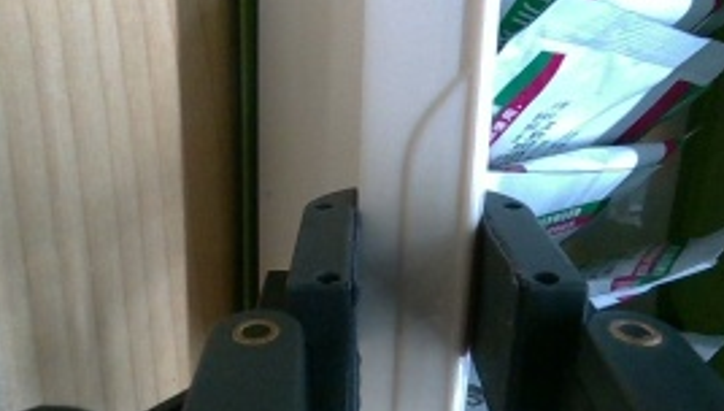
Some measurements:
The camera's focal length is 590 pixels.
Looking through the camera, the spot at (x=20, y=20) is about 8.1 cm away.
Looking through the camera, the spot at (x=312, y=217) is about 9.2 cm away.
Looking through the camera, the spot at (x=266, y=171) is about 13.0 cm away.
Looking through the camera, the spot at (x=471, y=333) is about 9.1 cm away.
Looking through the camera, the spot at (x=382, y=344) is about 9.3 cm away.
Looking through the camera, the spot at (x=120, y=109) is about 10.1 cm away.
